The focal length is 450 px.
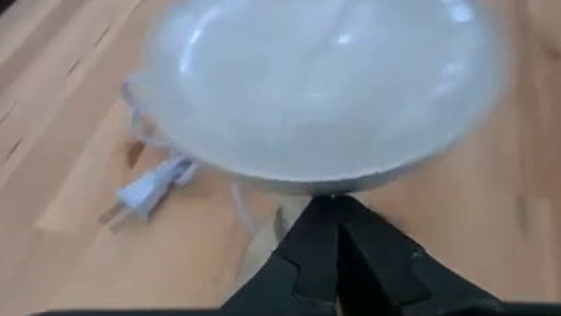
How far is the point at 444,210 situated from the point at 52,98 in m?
0.303

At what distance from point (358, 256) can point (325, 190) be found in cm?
2.3

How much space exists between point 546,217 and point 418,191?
7.3cm

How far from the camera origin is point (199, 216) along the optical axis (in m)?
0.279

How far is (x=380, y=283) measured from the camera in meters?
0.067

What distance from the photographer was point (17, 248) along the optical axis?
28.4 cm

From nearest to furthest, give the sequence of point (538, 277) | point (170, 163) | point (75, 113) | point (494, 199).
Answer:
point (538, 277) → point (494, 199) → point (170, 163) → point (75, 113)

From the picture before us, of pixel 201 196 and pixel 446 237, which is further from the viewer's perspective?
pixel 201 196

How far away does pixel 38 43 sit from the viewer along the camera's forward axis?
0.405 meters

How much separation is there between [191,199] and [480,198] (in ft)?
0.582

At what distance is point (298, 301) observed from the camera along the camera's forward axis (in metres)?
0.060

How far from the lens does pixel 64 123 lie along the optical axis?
33.9 centimetres

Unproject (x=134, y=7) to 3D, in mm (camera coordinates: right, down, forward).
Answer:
(-138, -142, 424)

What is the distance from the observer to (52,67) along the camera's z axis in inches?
15.03

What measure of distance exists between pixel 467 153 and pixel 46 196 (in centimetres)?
27.7

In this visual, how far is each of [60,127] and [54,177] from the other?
0.152ft

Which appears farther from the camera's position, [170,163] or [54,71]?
[54,71]

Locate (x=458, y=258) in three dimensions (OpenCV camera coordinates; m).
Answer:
(0.098, 0.055, 0.247)

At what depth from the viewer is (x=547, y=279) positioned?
9.23 inches

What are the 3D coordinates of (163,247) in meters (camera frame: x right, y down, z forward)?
(-0.069, 0.052, 0.269)

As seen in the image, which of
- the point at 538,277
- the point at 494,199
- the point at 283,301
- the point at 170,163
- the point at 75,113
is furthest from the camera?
the point at 75,113

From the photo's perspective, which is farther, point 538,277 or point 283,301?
point 538,277

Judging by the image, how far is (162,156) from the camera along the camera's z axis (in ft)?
1.022
